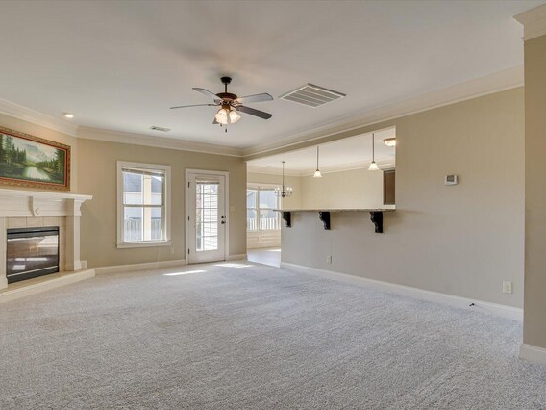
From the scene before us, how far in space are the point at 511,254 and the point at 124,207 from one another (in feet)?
19.9

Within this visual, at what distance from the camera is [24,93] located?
13.6 feet

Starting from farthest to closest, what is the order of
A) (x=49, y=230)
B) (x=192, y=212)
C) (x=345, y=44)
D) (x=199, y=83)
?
1. (x=192, y=212)
2. (x=49, y=230)
3. (x=199, y=83)
4. (x=345, y=44)

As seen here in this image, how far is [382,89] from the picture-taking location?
4.08 m

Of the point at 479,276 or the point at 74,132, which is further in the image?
the point at 74,132

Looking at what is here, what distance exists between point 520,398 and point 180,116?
499 cm

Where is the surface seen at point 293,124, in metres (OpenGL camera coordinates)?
(0.35, 1.38, -5.66)

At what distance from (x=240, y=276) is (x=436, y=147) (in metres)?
3.61

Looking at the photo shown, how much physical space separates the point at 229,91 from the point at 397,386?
3474mm

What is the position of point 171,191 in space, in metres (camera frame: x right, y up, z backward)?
(-2.10, 0.29, -6.76)

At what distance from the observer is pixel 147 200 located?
6542 millimetres

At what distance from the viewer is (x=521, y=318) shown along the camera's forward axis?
3.46 m

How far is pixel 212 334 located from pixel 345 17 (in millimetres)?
2917

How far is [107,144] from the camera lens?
609 cm

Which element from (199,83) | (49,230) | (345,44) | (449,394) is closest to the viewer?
(449,394)

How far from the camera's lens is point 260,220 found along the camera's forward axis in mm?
10689

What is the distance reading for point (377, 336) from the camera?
304 centimetres

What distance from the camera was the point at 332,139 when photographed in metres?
5.61

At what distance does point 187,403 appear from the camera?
1.97 meters

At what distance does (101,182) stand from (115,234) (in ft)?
3.28

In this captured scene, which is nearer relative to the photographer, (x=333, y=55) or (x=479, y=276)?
(x=333, y=55)

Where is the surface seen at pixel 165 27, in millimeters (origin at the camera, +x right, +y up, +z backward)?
(-866, 1430, -2635)

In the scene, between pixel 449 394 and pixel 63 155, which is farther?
pixel 63 155
